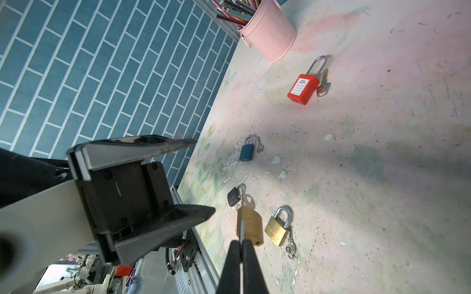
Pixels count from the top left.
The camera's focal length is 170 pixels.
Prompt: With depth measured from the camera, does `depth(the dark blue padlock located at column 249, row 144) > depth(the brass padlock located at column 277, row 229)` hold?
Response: yes

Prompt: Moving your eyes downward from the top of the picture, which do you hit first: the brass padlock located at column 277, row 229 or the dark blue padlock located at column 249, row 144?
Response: the dark blue padlock

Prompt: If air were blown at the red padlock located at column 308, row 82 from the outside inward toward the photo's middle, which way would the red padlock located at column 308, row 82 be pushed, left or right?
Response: left

